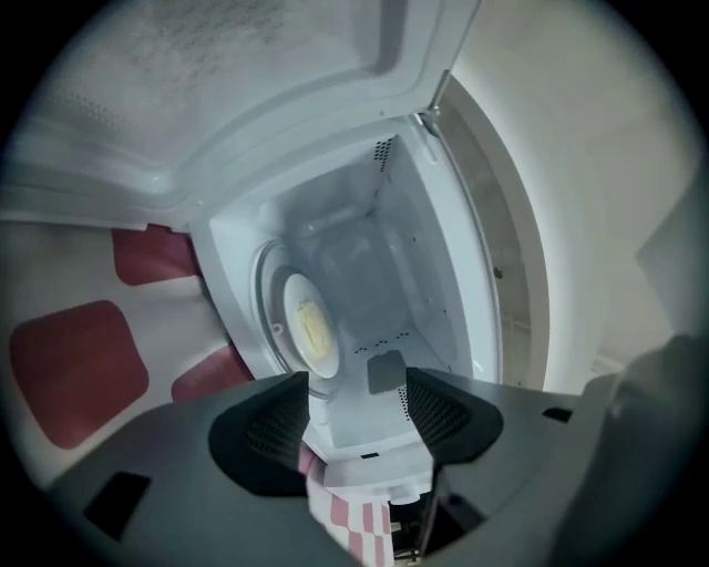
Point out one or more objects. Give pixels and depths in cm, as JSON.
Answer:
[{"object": "food", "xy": [312, 327], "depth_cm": 22.9}]

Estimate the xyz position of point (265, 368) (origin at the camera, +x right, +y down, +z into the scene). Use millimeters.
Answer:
(-84, 75, 135)

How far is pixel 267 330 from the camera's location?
0.150 m

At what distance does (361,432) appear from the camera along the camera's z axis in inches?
6.74

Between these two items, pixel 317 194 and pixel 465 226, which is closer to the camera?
pixel 465 226

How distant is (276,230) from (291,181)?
12.7 centimetres

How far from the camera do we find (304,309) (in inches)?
8.83

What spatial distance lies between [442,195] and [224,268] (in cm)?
18.6

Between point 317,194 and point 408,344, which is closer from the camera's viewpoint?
point 317,194

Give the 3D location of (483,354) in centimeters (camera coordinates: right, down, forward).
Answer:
(11.9, 6.4, 12.9)

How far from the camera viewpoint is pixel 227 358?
0.136 m

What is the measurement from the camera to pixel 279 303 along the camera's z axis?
0.185m

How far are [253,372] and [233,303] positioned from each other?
68mm

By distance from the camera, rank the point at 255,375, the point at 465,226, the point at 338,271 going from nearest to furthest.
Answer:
1. the point at 465,226
2. the point at 255,375
3. the point at 338,271

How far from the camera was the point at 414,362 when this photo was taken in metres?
0.266

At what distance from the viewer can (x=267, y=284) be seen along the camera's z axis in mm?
181

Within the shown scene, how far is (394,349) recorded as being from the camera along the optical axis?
1.072 feet

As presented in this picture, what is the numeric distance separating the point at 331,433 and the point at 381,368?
13.9 cm
